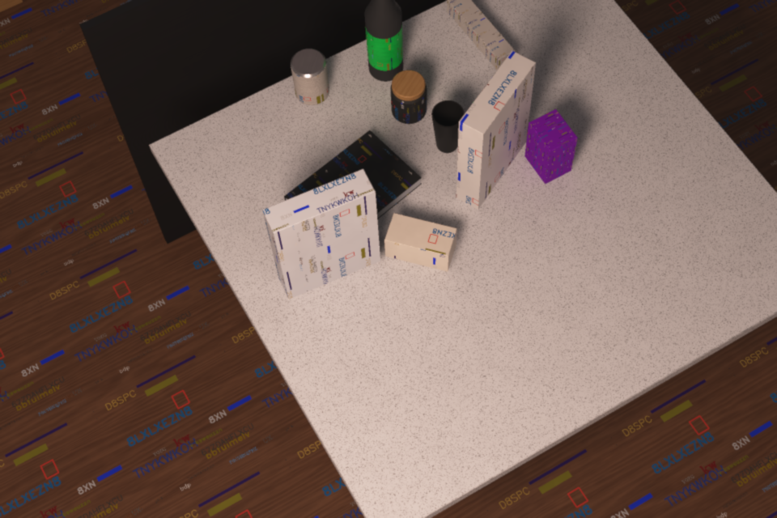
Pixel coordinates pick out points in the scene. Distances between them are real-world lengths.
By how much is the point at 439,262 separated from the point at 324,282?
0.758ft

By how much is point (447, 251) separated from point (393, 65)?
0.469 m

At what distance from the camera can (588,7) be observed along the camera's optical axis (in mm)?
2803

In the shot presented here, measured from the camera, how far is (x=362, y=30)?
320.8 cm

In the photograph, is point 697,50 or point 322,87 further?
point 697,50

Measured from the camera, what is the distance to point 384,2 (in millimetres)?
2524

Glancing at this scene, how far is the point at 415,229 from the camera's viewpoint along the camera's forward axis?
2479 mm

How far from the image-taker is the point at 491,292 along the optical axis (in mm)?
2489

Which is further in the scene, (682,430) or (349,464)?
(682,430)

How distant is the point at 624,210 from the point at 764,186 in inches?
11.60

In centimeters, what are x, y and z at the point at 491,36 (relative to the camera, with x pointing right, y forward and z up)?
(22.3, 272.1, 48.0)

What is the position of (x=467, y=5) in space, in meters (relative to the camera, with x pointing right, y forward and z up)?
(0.173, 2.762, 0.556)

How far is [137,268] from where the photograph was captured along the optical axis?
11.501ft

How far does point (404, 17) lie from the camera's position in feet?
10.695

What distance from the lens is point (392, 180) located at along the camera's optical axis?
2585mm

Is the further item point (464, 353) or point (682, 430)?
point (682, 430)

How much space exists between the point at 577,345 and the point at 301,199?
1.999 ft
